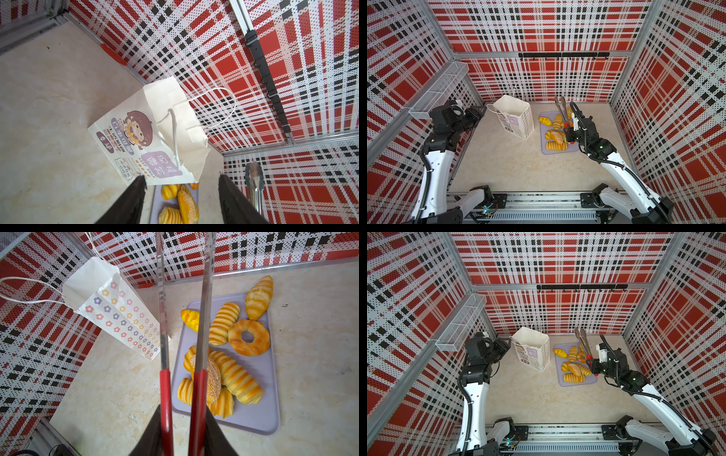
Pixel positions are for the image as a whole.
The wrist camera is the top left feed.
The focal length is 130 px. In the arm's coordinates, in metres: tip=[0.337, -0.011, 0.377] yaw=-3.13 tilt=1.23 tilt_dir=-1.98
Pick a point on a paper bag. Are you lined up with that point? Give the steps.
Paper bag: pixel (126, 139)
Spot straight below the gripper: (64, 194)
Offset right in the image ≈ 0.044 m
Offset up in the image ≈ 0.096 m
Image right, in the arm's axes = (cos(yaw), sin(yaw)) = (cos(-3.13), sin(-3.13)) = (-1.000, -0.012)
Image up, in the arm's axes = (-sin(yaw), cos(yaw)) = (0.012, -1.000)
Move = offset right * image right + offset up * image up = 0.044 * (-1.000, -0.012) + 0.096 * (0.012, -1.000) = (-0.043, -0.097) m
Target = tip + move = (0.337, -0.011) + (-0.043, -0.097) = (0.294, -0.108) m
Distance to move = sqrt((-0.043)^2 + (-0.097)^2) = 0.106 m
Lined up (within 0.02 m)? 0.106 >= 0.02, so no
